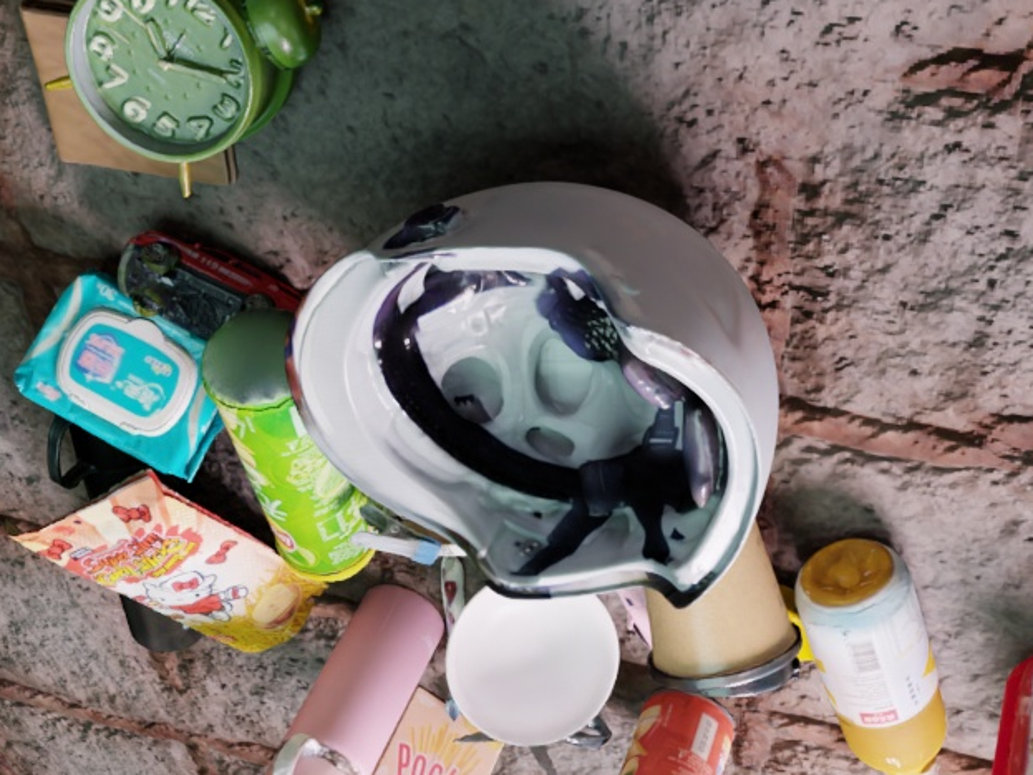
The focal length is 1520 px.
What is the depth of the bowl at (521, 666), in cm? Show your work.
Edge pixels: (445, 666), (619, 666)
True size across the view ≈ 11.8 cm
Size in pixels = 619 - 445 = 174 px
Depth = focal length × true size / size in pixels = 1520 × 11.8 / 174 = 103.1 cm
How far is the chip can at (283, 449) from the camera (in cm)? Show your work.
Edge pixels: (235, 315), (340, 582)
True size across the view ≈ 17.7 cm
Size in pixels = √((340 - 235)² + (582 - 315)²) = 287 px
Depth = focal length × true size / size in pixels = 1520 × 17.7 / 287 = 93.7 cm
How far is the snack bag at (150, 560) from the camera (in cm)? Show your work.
Edge pixels: (67, 514), (301, 629)
True size across the view ≈ 17.8 cm
Size in pixels = √((301 - 67)² + (629 - 514)²) = 261 px
Depth = focal length × true size / size in pixels = 1520 × 17.8 / 261 = 103.7 cm
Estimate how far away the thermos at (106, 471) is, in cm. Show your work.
Edge pixels: (58, 417), (181, 651)
True size across the view ≈ 19.0 cm
Size in pixels = √((181 - 58)² + (651 - 417)²) = 264 px
Depth = focal length × true size / size in pixels = 1520 × 19.0 / 264 = 109.4 cm
